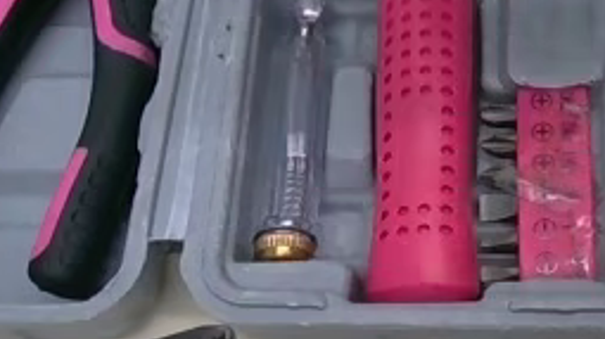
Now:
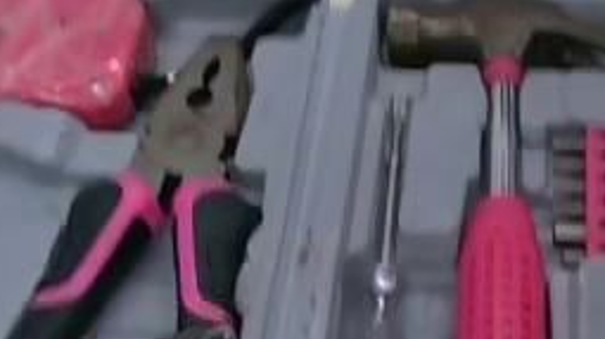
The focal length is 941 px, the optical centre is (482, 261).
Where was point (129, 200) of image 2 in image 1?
out of view
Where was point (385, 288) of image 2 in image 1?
[309, 16]
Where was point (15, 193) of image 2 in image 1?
out of view
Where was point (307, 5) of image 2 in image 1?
out of view
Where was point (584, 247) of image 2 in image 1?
out of view
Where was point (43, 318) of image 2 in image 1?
out of view
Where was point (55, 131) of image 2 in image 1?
out of view
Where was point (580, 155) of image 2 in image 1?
out of view
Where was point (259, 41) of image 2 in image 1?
out of view
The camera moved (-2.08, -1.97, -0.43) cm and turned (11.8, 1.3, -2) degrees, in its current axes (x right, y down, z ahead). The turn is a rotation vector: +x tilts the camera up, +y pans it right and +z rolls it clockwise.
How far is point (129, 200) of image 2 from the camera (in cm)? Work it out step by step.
In image 1: out of view, so can't triangulate
Estimated depth ≈ 23.5 cm
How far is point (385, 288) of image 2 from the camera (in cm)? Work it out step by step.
In image 1: (309, 16)
Lens distortion: small
With the camera's turn undone = (309, 16) rotated by (-11.8, -1.3, 2) degrees = (298, 208)
Parallax in x = 298 − 385 = -87 px
Pixels from centre = 298 − 482 = -184 px
Depth = (focal length × move right − pixels from centre × move ahead) ÷ parallax = (941 × (-2.08) − (-184) × (-0.43)) ÷ (-87) = (-1957.28 − 79.12) ÷ (-87) = -2036.4 ÷ (-87) = 23.4 cm
